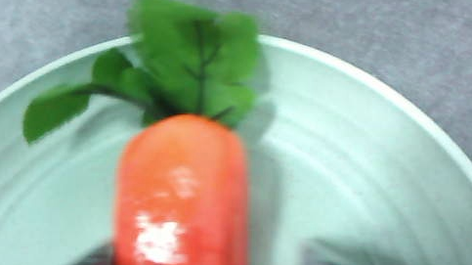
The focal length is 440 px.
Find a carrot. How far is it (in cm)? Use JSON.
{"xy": [179, 253], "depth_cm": 11.0}
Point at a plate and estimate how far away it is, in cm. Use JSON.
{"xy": [355, 173], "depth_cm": 14.7}
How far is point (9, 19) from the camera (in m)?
0.209
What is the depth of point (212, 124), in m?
0.125
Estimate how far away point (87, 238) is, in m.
0.158
